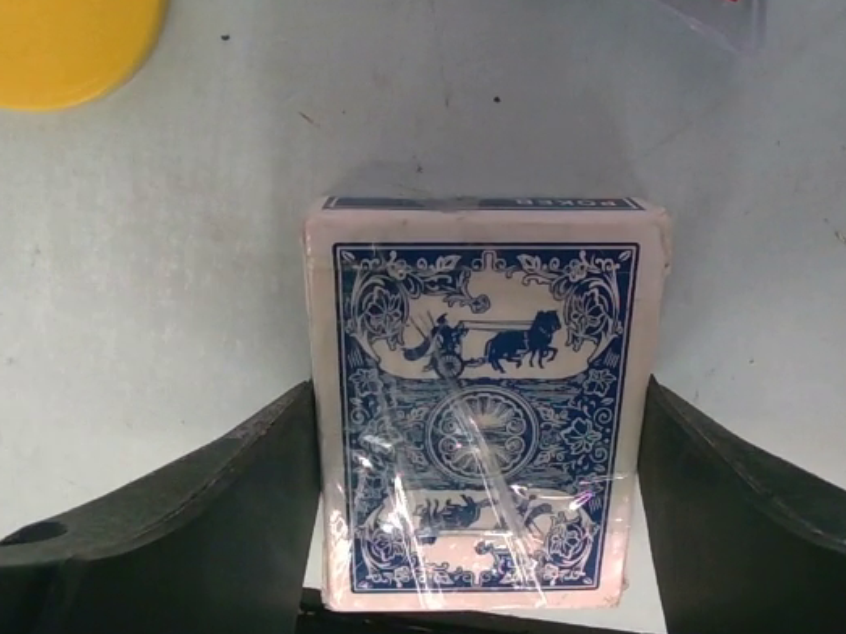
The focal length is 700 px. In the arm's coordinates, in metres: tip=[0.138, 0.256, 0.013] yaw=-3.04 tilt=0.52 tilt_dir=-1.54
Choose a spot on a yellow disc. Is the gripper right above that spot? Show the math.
Yellow disc: at (16, 13)
Where the gripper would land: (480, 401)
Offset right in the image ~ -0.080 m
Offset up in the image ~ 0.075 m
Image right, in the arm's axes = (cos(yaw), sin(yaw)) = (cos(-3.04), sin(-3.04)) = (-0.995, -0.101)
Image up, in the arm's axes = (-sin(yaw), cos(yaw)) = (0.101, -0.995)
Move = offset right * image right + offset up * image up = -0.080 * (-0.995, -0.101) + 0.075 * (0.101, -0.995) = (0.087, -0.067) m
Goal = tip + move = (0.138, 0.256) + (0.087, -0.067) = (0.225, 0.189) m
Distance to move = sqrt(0.087**2 + (-0.067)**2) = 0.110 m
Lined up (within 0.02 m)? 0.110 >= 0.02, so no
